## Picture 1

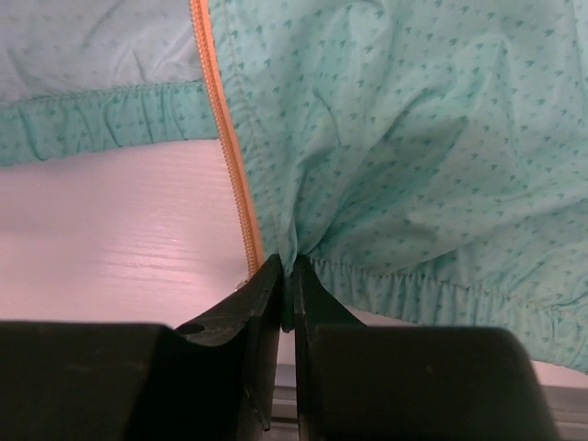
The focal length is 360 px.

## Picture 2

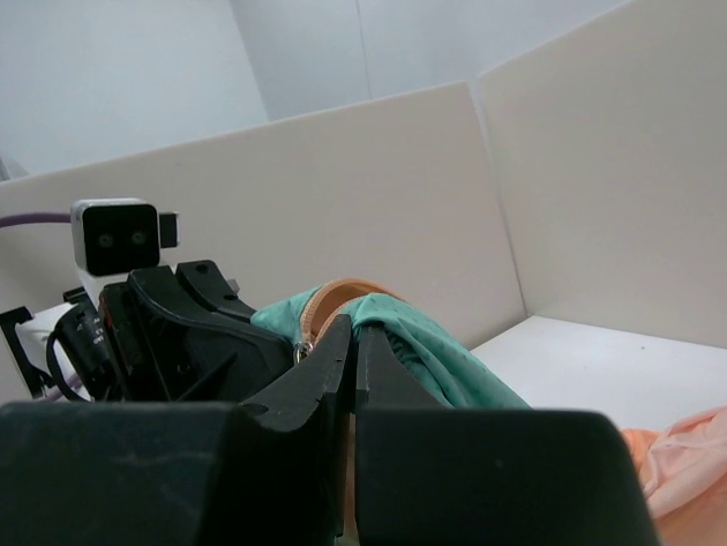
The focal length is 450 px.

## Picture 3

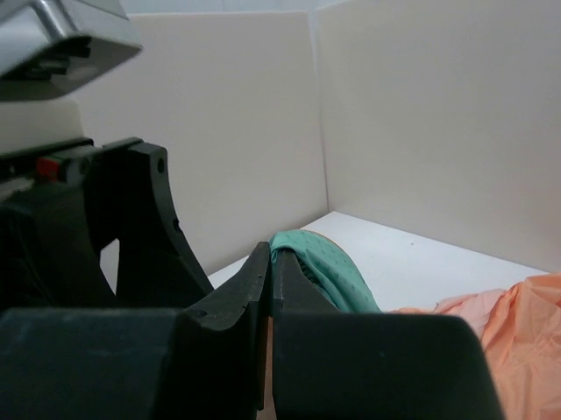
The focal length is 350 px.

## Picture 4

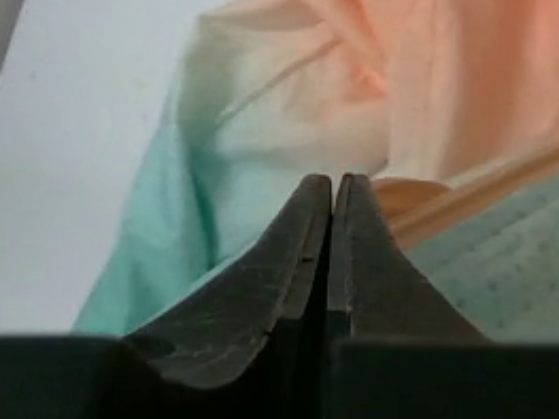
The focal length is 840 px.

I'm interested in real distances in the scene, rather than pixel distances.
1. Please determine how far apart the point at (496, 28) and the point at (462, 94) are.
approximately 3.0 cm
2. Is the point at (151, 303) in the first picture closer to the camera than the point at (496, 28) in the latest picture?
yes
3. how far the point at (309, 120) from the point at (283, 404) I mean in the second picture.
approximately 77.5 cm
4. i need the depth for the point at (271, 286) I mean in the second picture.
approximately 78.1 cm
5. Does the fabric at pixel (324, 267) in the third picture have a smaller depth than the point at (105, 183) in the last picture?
yes
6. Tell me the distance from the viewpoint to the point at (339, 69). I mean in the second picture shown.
approximately 135.1 cm
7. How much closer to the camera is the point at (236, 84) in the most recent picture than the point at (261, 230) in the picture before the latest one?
48.2 cm
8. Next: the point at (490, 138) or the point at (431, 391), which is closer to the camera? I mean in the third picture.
the point at (431, 391)
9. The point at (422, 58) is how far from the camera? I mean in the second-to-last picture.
approximately 68.0 cm
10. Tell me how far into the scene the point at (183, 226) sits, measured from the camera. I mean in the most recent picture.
approximately 42.4 cm
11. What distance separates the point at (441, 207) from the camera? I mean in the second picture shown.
approximately 93.1 cm
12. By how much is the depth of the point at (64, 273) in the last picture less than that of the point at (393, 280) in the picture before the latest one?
15.6 cm
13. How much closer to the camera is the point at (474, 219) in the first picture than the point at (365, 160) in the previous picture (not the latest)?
74.6 cm
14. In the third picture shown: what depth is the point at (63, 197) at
approximately 10.9 cm
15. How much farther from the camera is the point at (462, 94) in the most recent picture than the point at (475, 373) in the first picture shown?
28.6 cm
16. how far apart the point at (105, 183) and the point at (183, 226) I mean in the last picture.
approximately 11.4 cm
